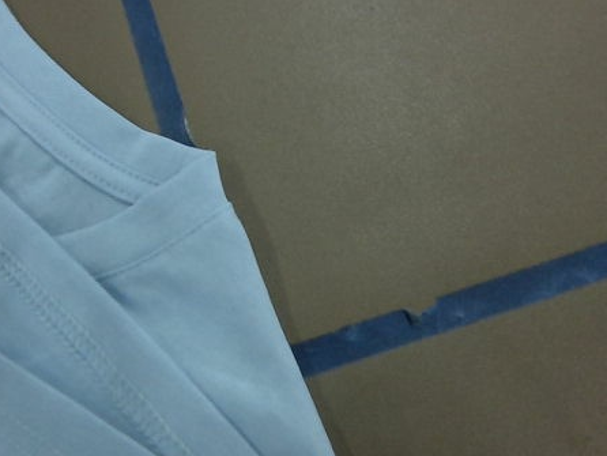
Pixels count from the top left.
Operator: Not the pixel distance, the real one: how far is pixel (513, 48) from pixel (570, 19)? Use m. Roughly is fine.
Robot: 0.02 metres.
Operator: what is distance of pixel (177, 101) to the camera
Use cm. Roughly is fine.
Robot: 21 centimetres.
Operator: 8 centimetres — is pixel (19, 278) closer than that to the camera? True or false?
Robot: False.
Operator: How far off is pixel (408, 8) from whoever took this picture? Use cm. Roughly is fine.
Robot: 22 centimetres.
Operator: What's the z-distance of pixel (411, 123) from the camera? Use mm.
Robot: 206 millimetres.
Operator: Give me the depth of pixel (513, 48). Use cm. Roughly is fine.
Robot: 21 centimetres.
